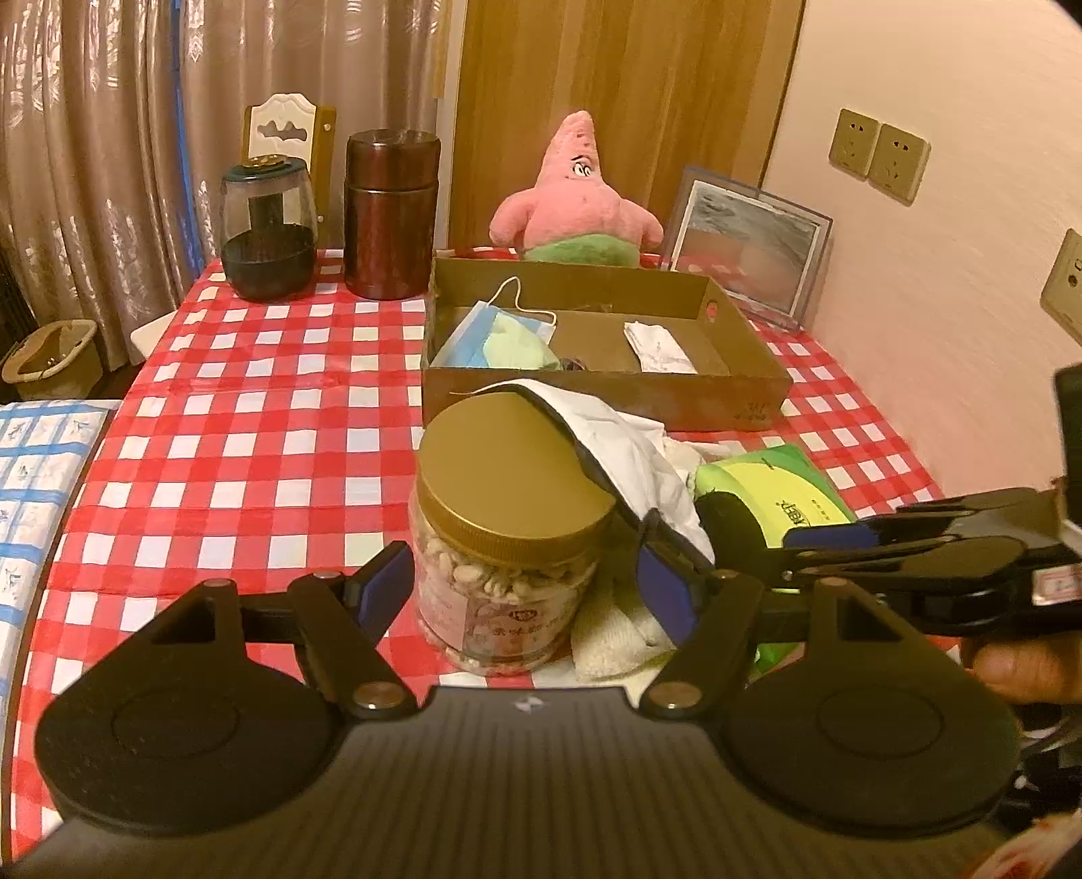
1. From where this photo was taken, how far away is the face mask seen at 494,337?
48.9 cm
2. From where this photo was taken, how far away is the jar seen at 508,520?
19.7 cm
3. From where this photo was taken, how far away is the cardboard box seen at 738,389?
42.7 cm
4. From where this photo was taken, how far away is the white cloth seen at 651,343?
51.7 cm
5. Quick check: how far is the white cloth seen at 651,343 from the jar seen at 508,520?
37.1 cm
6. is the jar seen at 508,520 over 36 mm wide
Yes
